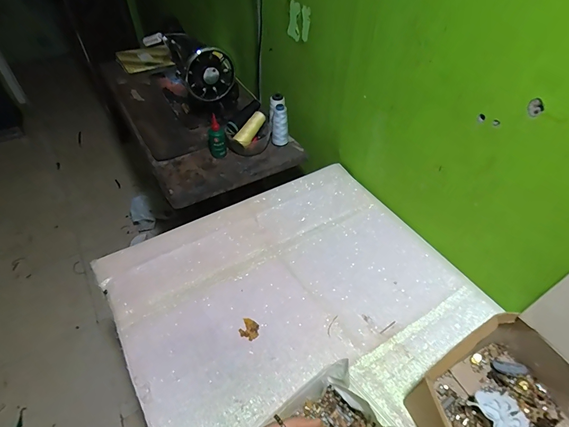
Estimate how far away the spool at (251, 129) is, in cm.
92.0
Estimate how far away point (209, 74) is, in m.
0.878
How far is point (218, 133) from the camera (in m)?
0.879
